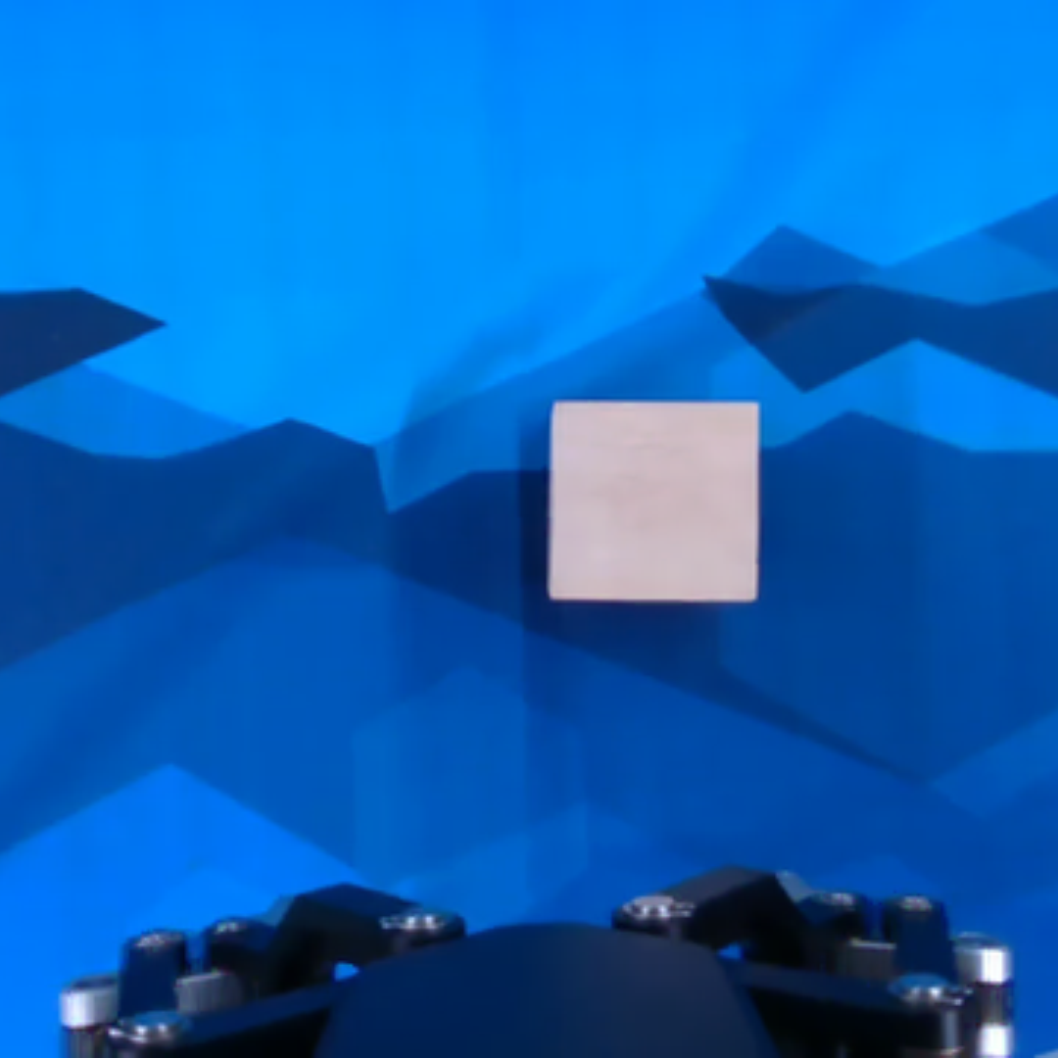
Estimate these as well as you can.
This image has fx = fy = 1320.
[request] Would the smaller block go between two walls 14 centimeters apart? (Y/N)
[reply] Y
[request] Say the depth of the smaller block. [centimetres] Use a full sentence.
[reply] Along the camera's viewing axis, the smaller block is 38.7 centimeters out.
